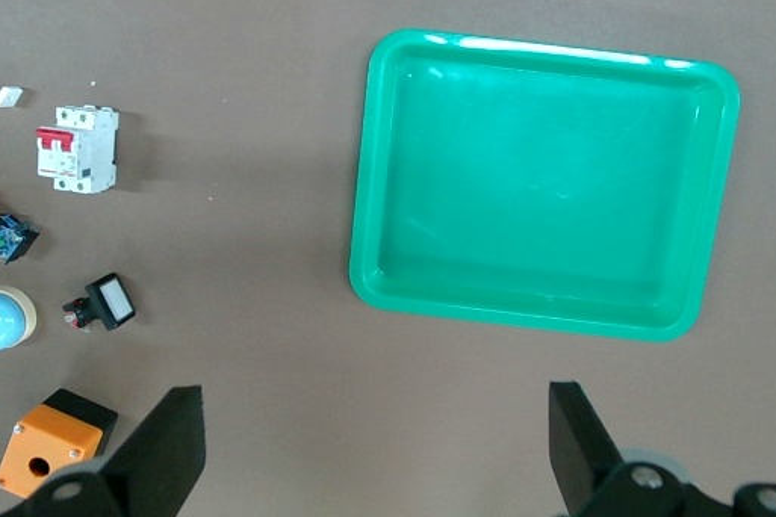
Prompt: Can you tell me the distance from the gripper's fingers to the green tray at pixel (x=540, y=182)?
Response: 0.422m, roughly.

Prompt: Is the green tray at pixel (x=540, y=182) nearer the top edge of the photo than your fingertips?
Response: Yes.

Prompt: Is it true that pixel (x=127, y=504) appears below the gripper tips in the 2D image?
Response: Yes.

